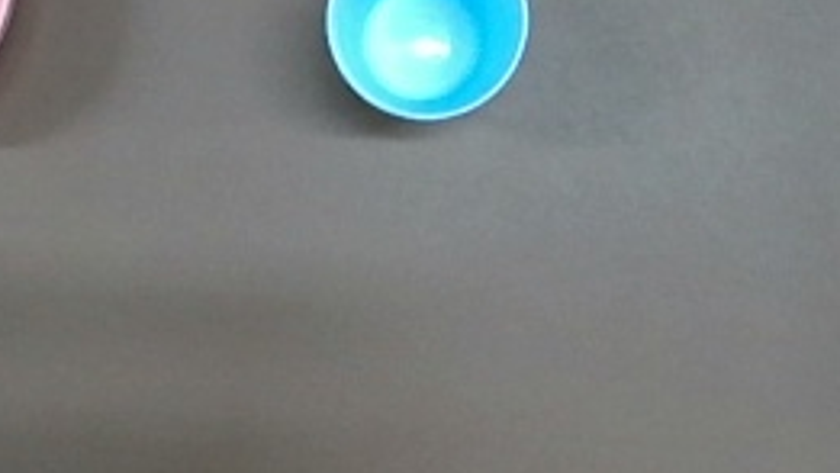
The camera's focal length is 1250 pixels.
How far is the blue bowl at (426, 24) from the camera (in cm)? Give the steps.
Real size ≈ 8.2 cm
Edge pixels: (326, 20), (526, 20)
Size in the image = 526 - 326 = 200 px
Depth = focal length × real size / size in the image = 1250 × 8.2 / 200 = 51.2 cm
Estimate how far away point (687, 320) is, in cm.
55.2
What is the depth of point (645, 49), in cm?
55.2
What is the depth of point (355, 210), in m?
0.558
